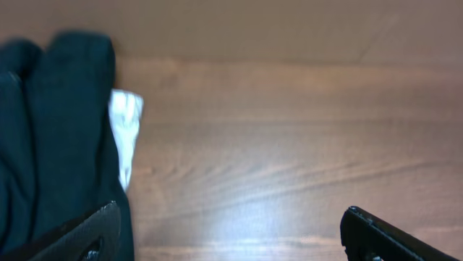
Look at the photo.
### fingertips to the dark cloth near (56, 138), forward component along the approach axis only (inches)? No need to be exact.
8 in

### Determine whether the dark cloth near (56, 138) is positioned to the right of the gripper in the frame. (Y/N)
N

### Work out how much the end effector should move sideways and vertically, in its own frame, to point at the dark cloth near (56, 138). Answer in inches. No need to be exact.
left by 9 in; down by 3 in

